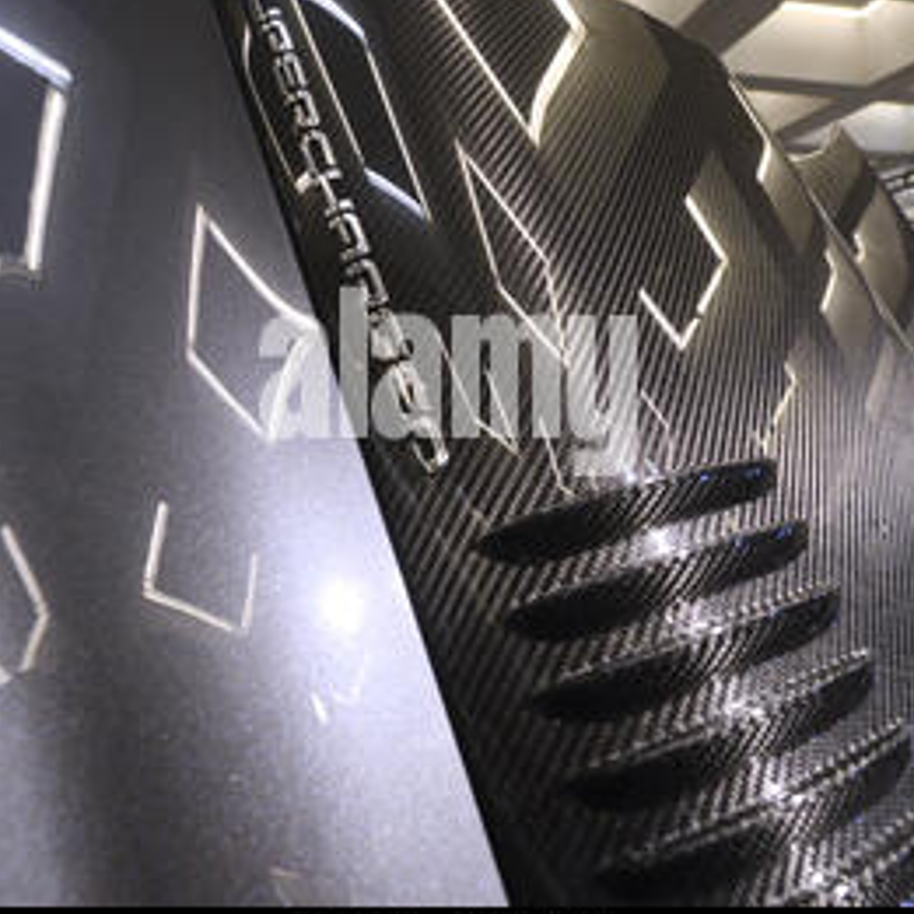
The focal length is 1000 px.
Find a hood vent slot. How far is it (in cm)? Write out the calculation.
Pixel: (726, 740)
Opposite edges: (583, 800), (870, 677)
Size in pixels = sqrt((870 - 583)**2 + (800 - 677)**2) = 312 px
Actual size ~ 16.4 cm
Depth = focal length * actual size / size in pixels = 1000 * 16.4 / 312 = 52.6 cm
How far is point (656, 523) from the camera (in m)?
0.570
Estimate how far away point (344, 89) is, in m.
0.642
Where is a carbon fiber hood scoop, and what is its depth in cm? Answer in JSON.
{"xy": [740, 499], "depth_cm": 60.6}
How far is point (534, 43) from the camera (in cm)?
71.3
